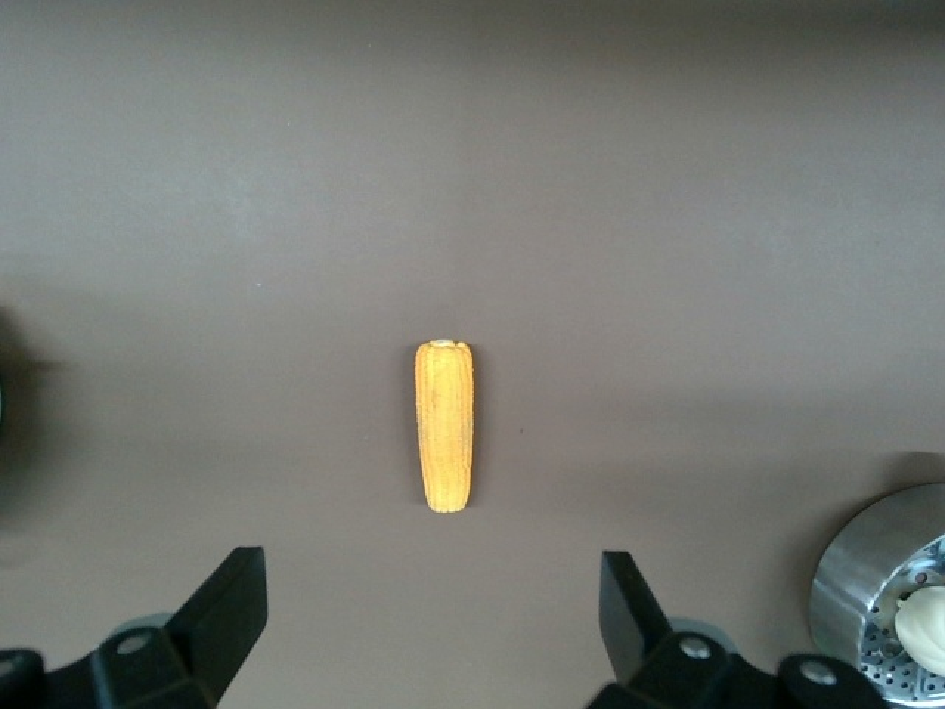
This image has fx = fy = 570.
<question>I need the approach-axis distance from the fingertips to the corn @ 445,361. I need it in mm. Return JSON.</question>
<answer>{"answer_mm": 330}</answer>
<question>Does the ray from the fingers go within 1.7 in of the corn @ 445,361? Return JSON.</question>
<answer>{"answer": true}</answer>
